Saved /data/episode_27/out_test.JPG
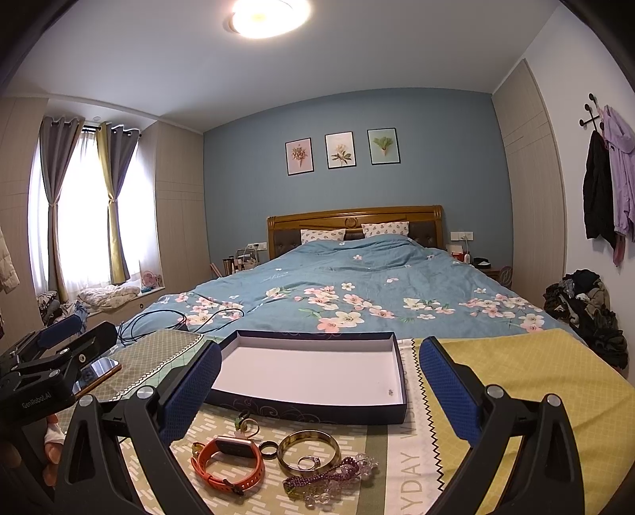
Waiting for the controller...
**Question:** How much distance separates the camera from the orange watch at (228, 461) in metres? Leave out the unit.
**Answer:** 0.18

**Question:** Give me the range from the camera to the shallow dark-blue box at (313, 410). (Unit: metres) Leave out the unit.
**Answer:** 0.24

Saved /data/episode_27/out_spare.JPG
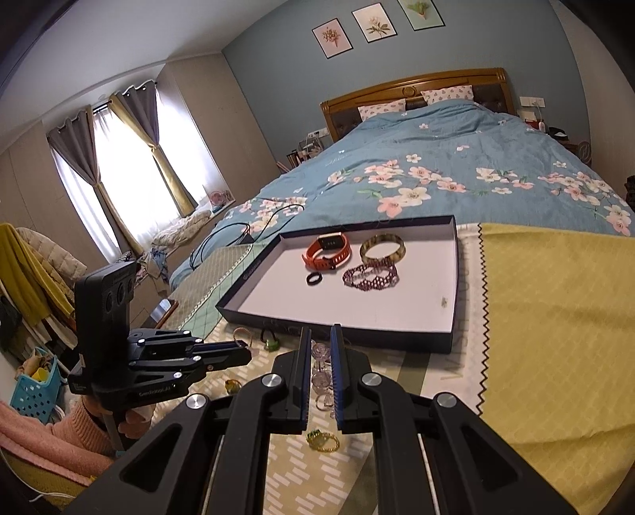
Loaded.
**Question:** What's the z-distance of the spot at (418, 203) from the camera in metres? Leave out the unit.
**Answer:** 0.54

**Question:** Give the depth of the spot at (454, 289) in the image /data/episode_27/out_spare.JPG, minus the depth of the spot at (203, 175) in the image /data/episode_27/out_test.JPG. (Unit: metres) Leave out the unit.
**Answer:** -2.58

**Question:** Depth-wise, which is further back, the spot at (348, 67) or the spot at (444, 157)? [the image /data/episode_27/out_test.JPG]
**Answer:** spot at (444, 157)

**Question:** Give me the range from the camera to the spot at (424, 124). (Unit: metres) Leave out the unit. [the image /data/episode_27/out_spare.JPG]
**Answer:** 1.37

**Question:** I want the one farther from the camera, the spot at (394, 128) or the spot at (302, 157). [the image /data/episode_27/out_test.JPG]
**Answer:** spot at (302, 157)

